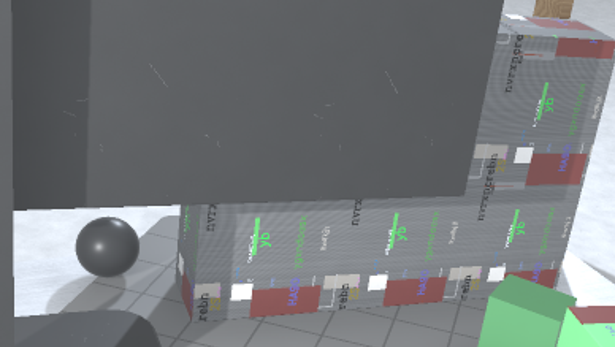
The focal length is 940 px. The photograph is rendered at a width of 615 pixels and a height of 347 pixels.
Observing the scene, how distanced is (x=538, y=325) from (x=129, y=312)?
24.7 cm

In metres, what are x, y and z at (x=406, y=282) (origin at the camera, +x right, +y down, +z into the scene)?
(0.068, 0.075, 0.642)

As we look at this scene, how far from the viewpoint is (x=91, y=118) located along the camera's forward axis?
1.461 ft

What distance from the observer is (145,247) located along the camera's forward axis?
686mm

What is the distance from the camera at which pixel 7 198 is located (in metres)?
0.421

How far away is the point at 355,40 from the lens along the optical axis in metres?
0.471

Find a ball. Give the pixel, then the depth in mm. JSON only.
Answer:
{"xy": [106, 247], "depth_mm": 620}

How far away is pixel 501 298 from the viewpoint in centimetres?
56.0

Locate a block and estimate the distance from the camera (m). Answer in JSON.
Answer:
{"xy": [522, 333], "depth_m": 0.557}

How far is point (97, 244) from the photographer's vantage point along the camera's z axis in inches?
24.42

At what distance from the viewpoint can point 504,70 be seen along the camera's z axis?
59.6 cm

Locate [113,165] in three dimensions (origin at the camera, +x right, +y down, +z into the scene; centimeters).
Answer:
(-8.9, -0.3, 45.8)

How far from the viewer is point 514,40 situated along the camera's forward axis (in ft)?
1.933
